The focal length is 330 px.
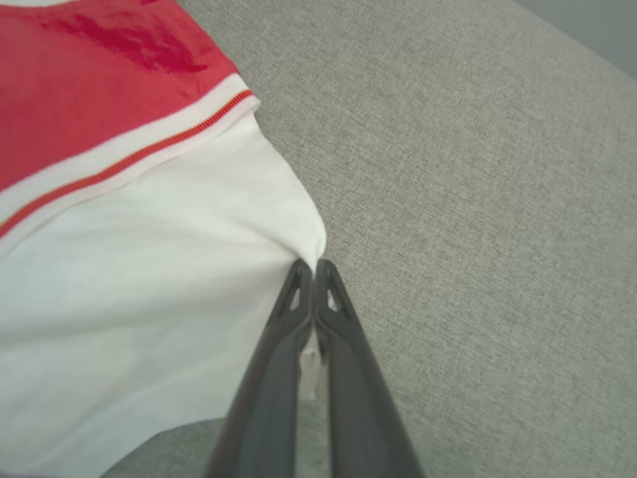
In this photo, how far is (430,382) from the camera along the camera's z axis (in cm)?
13.0

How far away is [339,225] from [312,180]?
0.071ft

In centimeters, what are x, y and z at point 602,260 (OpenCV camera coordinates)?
(14.0, 1.1, 16.4)

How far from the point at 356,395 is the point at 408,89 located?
14.6 centimetres

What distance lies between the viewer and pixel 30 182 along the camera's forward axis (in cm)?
10.4

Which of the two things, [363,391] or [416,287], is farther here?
[416,287]

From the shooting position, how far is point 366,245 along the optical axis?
5.31 inches

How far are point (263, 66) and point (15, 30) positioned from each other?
0.097 metres

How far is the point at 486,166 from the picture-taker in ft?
0.523

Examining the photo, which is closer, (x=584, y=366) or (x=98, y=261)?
(x=98, y=261)

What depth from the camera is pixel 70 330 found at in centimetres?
10.0

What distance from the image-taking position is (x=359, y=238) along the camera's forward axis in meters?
0.135

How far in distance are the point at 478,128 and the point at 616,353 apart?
12.5 cm

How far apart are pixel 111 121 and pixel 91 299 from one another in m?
0.065

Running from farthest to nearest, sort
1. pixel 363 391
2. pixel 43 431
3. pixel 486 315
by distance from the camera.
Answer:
1. pixel 486 315
2. pixel 43 431
3. pixel 363 391

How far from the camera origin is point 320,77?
149 millimetres

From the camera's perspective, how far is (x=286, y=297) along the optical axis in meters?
0.086

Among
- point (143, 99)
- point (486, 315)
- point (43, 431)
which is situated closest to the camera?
point (43, 431)

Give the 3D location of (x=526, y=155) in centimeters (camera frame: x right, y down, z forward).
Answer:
(10.5, -4.2, 16.8)

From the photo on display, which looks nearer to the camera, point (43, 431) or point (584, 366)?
point (43, 431)

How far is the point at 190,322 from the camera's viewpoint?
0.361 ft

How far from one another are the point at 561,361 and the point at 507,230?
0.061 m

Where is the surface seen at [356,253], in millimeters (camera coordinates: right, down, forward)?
(15, 6, 133)
